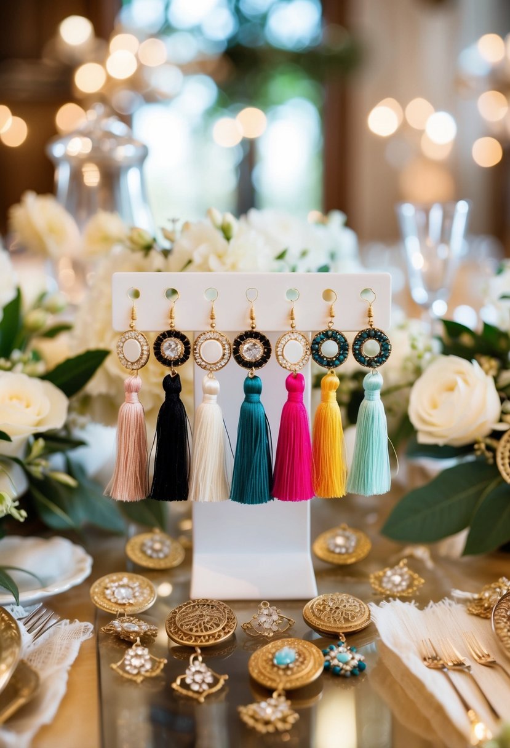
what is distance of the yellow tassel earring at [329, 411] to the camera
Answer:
426 millimeters
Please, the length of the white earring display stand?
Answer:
148 millimeters
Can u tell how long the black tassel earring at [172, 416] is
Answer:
93 millimeters
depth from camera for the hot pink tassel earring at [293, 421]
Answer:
423 millimeters
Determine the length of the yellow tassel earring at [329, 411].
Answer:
92 millimeters
